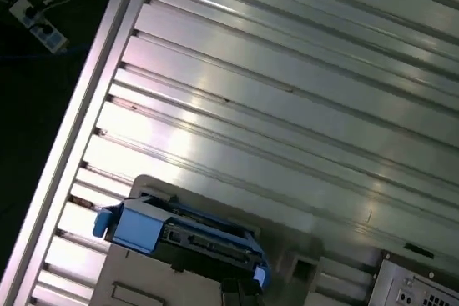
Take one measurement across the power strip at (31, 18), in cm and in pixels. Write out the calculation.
True size ≈ 23.4 cm
Edge pixels: (15, 2), (62, 48)
Apparent size = √((62 − 15)² + (48 − 2)²) = 66 px
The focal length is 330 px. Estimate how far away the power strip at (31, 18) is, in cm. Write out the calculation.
Distance from the camera = focal length × true size / apparent size = 330 × 23.4 / 66 = 117.0 cm
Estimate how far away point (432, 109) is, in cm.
37.5
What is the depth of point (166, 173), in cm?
36.9
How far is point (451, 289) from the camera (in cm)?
26.1
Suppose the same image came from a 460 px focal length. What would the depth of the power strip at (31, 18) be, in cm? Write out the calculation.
Distance from the camera = focal length × true size / apparent size = 460 × 23.4 / 66 = 163.1 cm
